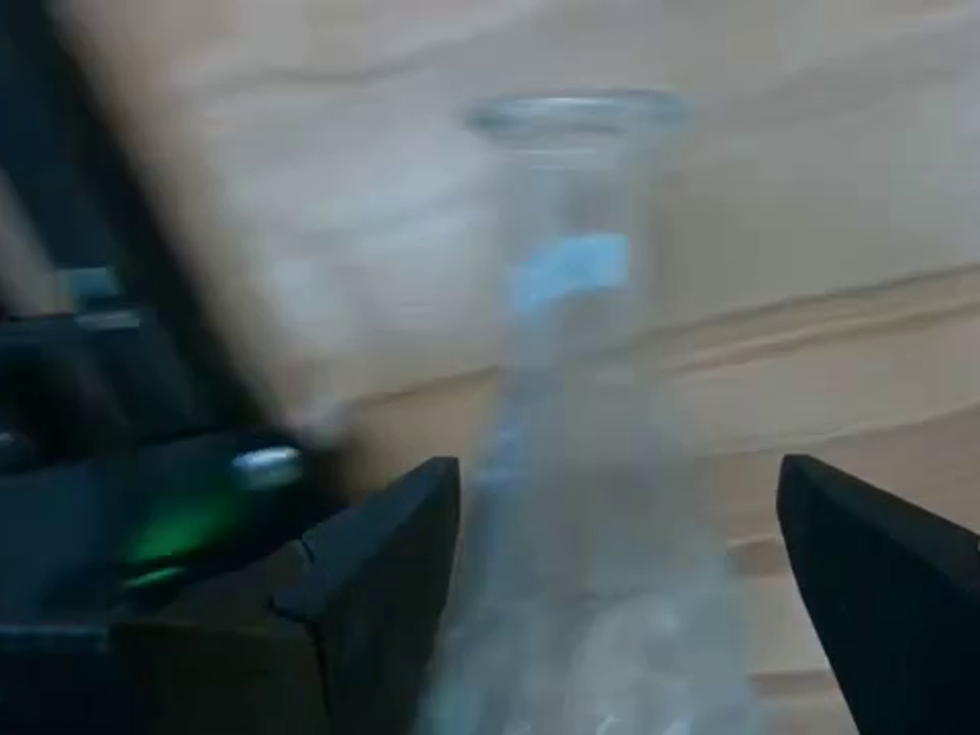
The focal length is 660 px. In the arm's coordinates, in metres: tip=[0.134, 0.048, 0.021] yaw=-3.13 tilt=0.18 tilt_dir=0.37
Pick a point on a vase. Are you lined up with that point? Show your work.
Vase: at (582, 411)
Spot straight below the gripper: (645, 385)
Gap right in the picture ≈ -0.014 m
Gap up in the picture ≈ -0.008 m
Picture right, in the arm's axes = (cos(yaw), sin(yaw)) = (cos(-3.13), sin(-3.13)) = (-1.000, -0.012)
Picture up, in the arm's axes = (-sin(yaw), cos(yaw)) = (0.012, -1.000)
Move = gap right * picture right + gap up * picture up = -0.014 * (-1.000, -0.012) + (-0.008) * (0.012, -1.000) = (0.014, 0.008) m
Goal = tip + move = (0.134, 0.048) + (0.014, 0.008) = (0.148, 0.056) m
Distance to move = sqrt(0.014^2 + 0.008^2) = 0.016 m
Lined up (within 0.02 m)? 0.016 < 0.02, so yes
